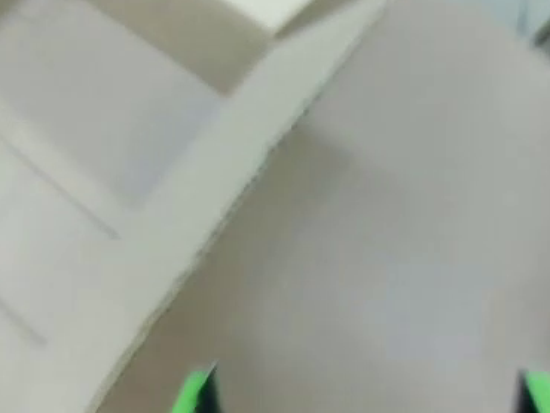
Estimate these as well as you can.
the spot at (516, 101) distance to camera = 38.1 centimeters
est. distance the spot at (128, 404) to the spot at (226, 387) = 6.9 centimeters
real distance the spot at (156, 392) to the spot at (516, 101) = 33.6 centimeters
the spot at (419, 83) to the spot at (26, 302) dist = 33.1 centimeters
